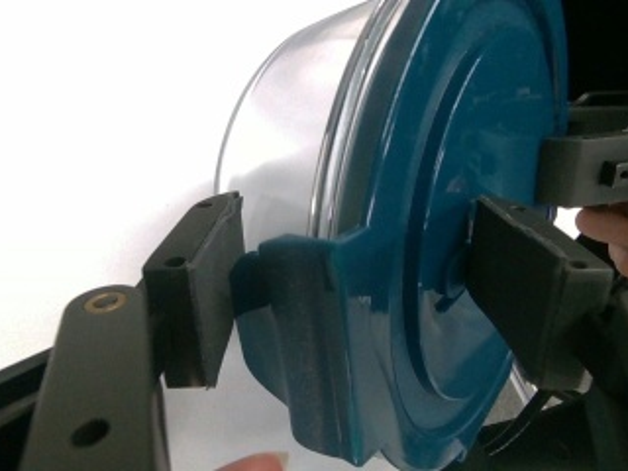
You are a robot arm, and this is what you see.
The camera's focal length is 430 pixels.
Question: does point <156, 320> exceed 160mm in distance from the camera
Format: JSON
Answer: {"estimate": false}

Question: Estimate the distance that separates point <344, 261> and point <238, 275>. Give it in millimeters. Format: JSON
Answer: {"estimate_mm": 29}

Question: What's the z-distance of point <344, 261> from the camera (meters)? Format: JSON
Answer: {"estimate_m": 0.079}

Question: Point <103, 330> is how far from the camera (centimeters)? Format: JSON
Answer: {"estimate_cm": 6.7}

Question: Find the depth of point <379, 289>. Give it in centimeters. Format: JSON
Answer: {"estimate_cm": 8.9}

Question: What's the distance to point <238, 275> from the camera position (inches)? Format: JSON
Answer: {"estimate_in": 3.8}

